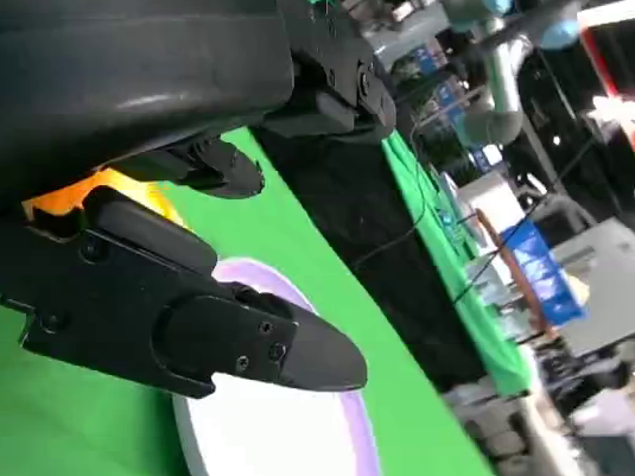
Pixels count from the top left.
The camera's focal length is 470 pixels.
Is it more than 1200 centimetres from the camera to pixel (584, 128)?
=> Nope.
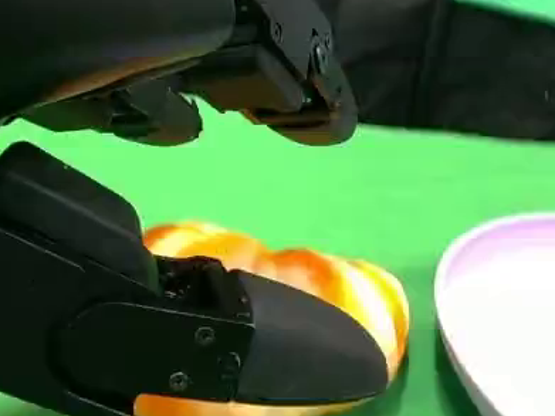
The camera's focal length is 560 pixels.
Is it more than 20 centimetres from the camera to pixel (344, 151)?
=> Yep.
